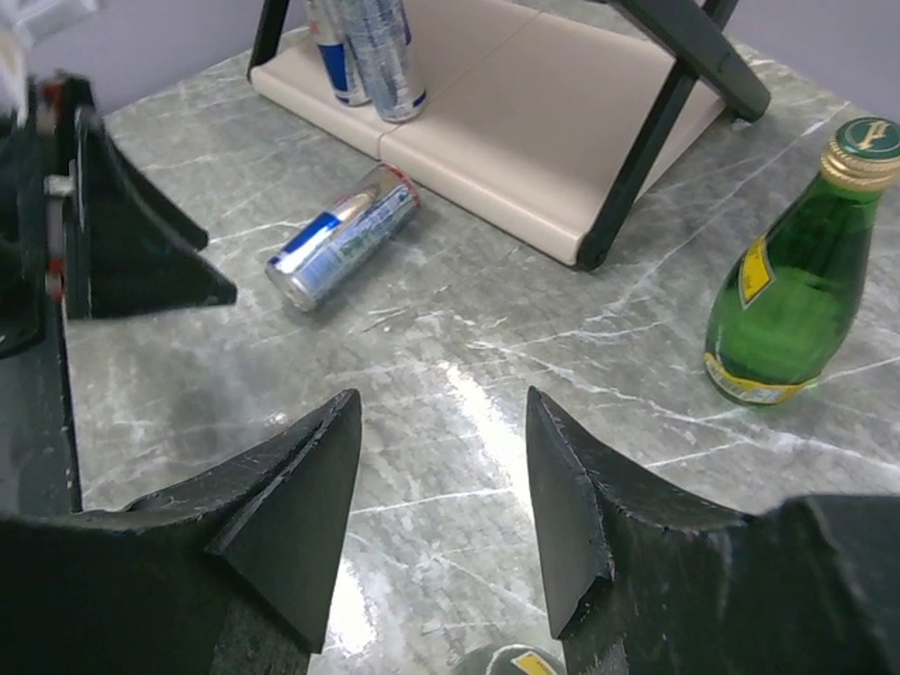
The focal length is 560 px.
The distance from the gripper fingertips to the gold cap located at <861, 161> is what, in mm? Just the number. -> 191
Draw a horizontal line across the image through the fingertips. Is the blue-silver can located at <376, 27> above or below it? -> above
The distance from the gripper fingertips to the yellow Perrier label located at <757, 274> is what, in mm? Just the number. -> 204
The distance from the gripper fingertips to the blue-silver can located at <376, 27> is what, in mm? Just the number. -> 415
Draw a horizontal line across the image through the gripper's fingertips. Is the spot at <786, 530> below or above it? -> below
